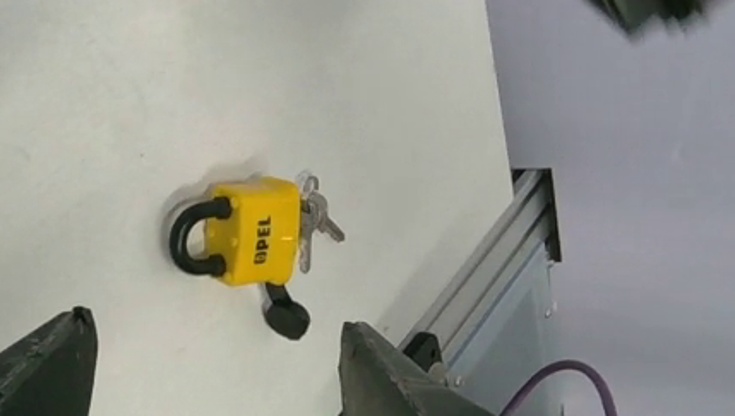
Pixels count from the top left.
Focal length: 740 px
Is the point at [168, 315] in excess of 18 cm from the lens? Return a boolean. True
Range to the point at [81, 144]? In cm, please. About 27.5 cm
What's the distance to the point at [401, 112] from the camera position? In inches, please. About 18.4 in
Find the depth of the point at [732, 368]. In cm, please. About 67.7 cm
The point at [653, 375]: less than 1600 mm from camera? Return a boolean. True
